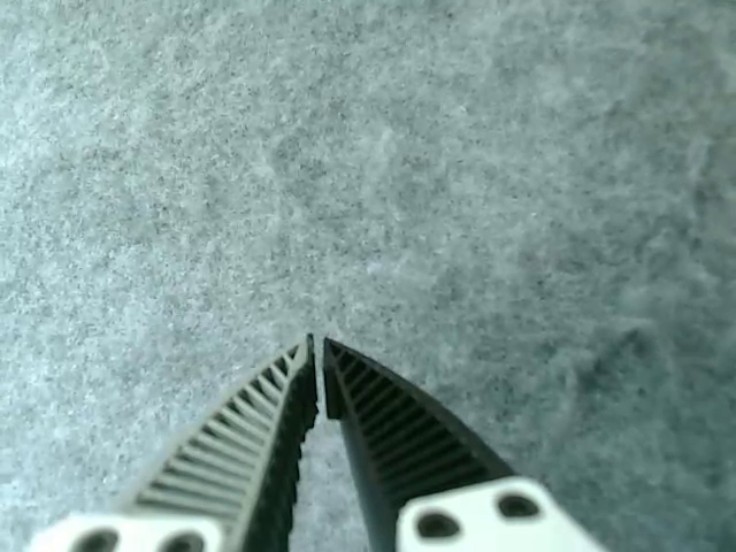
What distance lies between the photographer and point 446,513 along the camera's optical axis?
7.1 centimetres

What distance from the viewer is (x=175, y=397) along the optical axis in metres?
0.159

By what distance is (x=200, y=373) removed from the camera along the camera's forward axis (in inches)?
6.21

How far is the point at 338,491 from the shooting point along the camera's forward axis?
0.146 meters

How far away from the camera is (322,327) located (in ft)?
0.492

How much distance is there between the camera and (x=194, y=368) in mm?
158

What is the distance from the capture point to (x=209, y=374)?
157mm

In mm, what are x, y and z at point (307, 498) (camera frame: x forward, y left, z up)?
(148, 14, -64)

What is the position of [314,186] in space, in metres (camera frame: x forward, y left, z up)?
(0.154, 0.013, 0.026)

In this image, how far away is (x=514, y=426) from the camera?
0.136 meters

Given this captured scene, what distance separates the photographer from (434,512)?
0.071 metres

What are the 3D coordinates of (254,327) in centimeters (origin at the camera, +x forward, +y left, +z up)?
(15.5, 3.1, -1.6)
